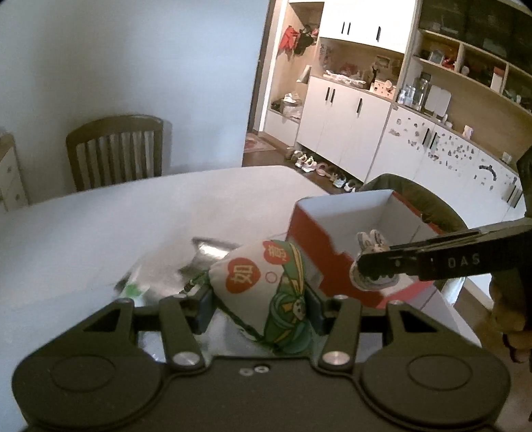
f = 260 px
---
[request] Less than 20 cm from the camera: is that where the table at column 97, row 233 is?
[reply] No
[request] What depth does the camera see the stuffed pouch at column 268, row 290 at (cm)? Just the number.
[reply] 12.5
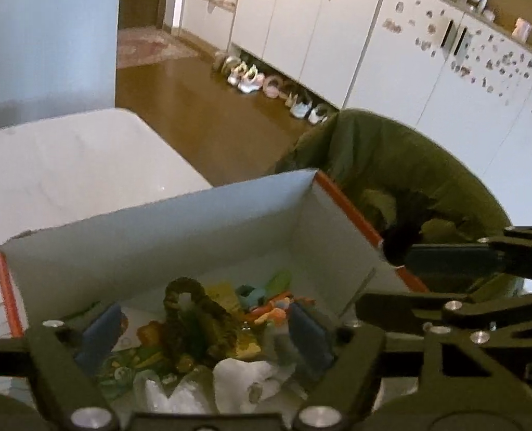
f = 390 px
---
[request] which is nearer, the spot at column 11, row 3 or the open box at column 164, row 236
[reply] open box at column 164, row 236
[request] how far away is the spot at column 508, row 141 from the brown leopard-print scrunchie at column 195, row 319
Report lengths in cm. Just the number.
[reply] 160.9
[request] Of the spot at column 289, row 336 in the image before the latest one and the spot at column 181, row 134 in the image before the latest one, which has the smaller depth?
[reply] spot at column 289, row 336 in the image before the latest one
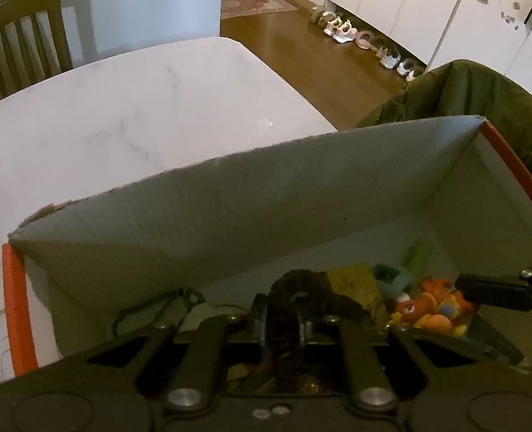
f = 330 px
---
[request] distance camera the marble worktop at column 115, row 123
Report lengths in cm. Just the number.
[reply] 28.2
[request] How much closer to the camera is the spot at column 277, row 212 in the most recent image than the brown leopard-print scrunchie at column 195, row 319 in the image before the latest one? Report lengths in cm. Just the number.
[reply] 11.3
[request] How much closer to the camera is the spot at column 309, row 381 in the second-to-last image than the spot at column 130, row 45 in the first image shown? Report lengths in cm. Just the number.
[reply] 51.2
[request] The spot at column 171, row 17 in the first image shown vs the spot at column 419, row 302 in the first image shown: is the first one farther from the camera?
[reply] Yes
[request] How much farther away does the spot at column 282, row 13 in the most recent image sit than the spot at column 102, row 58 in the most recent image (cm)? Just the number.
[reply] 120.7
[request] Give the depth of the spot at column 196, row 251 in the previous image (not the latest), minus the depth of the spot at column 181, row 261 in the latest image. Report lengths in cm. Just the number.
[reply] 16.1
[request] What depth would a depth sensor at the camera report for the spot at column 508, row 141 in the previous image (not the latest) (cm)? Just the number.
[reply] 140.0
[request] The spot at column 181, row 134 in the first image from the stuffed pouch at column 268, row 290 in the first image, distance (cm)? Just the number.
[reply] 126.9
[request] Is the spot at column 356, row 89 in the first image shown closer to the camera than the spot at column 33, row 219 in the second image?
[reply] No
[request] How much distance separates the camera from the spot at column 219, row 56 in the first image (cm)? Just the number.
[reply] 107.4
